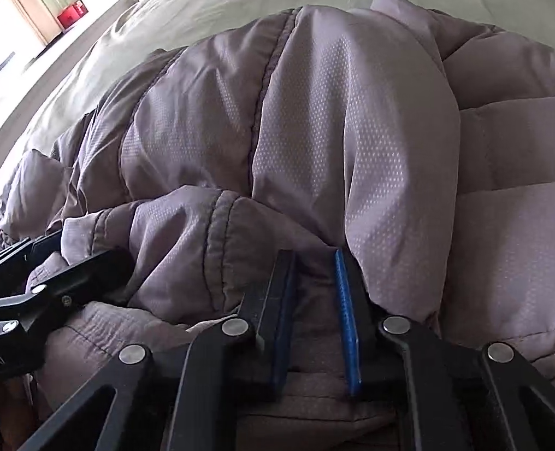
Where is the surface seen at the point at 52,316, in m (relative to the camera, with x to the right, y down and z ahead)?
(-0.097, 0.042, 0.118)

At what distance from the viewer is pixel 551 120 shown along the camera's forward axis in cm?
10.5

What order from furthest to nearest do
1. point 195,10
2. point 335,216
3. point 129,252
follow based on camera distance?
1. point 195,10
2. point 129,252
3. point 335,216

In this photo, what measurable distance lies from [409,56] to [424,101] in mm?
25

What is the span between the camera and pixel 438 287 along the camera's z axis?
8.8 cm

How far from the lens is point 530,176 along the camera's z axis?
0.104 metres

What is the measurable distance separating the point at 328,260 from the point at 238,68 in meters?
0.092

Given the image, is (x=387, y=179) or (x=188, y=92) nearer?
(x=387, y=179)

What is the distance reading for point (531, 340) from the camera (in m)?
0.077

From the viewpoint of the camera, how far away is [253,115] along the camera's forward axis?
13.3 centimetres

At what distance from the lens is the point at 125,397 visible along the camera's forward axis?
5.9 cm

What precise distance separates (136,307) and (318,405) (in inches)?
3.42

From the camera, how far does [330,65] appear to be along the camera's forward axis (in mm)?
117

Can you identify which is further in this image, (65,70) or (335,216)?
(65,70)

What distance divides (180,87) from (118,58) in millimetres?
405

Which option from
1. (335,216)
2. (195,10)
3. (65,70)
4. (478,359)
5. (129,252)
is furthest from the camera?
(65,70)

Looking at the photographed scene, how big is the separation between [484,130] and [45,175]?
295 millimetres

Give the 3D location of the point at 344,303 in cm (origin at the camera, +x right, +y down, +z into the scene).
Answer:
(1.8, 2.1, 8.8)

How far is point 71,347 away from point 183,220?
2.79 inches

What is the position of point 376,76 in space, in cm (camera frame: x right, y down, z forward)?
(3.3, -5.0, 10.2)

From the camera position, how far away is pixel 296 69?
126mm

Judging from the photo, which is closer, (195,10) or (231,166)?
(231,166)

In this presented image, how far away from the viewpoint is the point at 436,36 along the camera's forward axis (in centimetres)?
13.4
